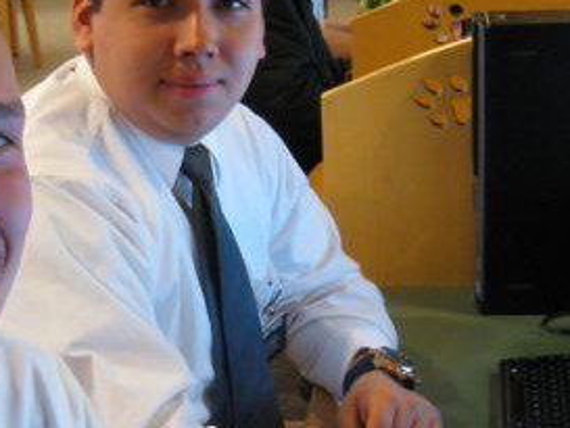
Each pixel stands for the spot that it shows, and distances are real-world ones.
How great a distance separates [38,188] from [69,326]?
0.20 metres

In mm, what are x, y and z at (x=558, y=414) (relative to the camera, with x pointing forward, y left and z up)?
(1655, -327, -240)

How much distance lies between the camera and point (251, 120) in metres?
2.22

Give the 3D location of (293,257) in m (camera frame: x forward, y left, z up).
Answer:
(2.13, -0.01, -0.07)

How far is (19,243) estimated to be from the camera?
1044 mm

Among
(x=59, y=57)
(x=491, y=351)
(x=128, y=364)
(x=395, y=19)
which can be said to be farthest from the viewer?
(x=59, y=57)

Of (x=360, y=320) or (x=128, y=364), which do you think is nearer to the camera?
(x=128, y=364)

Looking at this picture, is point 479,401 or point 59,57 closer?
point 479,401

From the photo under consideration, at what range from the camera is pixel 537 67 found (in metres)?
1.94

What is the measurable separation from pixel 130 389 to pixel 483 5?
183 centimetres

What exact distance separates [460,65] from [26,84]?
5.04 metres

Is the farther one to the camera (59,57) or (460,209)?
(59,57)

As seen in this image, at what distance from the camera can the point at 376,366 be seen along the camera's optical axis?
1829 millimetres

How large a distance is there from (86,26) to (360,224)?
60 centimetres

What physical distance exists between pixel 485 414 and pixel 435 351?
0.24 meters

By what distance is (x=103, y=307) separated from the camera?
157 cm

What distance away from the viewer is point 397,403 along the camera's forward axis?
167 cm

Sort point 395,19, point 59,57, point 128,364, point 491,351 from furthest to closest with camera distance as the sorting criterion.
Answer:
1. point 59,57
2. point 395,19
3. point 491,351
4. point 128,364

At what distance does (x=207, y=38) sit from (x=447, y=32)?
1590mm

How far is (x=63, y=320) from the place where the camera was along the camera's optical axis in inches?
61.0

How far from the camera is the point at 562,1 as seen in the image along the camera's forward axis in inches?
122

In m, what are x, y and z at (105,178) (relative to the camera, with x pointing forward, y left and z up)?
(1.72, 0.23, 0.05)

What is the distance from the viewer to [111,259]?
5.36 ft
